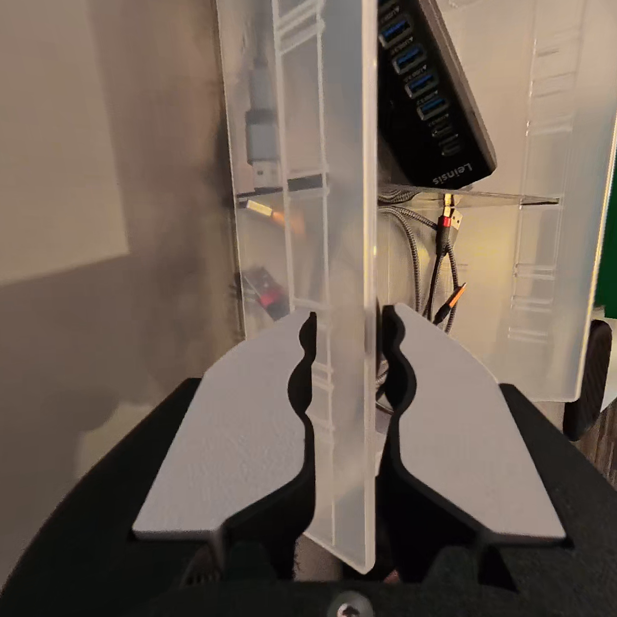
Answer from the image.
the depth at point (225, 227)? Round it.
Roughly 20 cm

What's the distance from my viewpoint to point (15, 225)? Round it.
Roughly 15 cm

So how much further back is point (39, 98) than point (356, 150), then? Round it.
Roughly 3 cm

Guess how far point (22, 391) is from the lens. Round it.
Roughly 16 cm

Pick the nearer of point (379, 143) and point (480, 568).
Point (480, 568)

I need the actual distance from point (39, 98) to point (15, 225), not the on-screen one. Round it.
Roughly 4 cm

